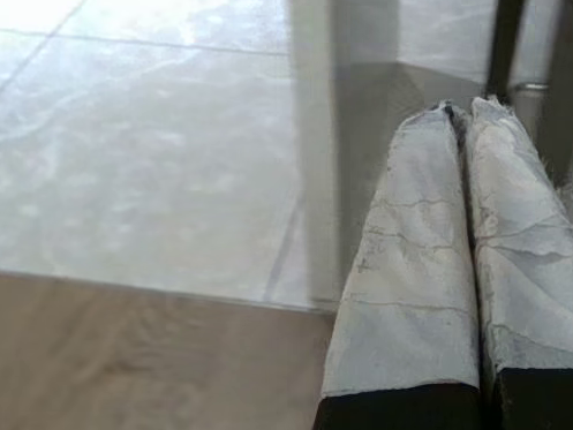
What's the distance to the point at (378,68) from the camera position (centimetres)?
About 109.9 centimetres from the camera.
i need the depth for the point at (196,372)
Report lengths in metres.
Depth: 0.935 metres.
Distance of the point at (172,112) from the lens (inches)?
It's about 51.8 inches away.
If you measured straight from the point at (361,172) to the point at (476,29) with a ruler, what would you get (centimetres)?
~61.4 centimetres
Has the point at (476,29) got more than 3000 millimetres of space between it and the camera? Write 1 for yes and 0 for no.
0
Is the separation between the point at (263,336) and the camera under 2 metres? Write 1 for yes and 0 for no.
1
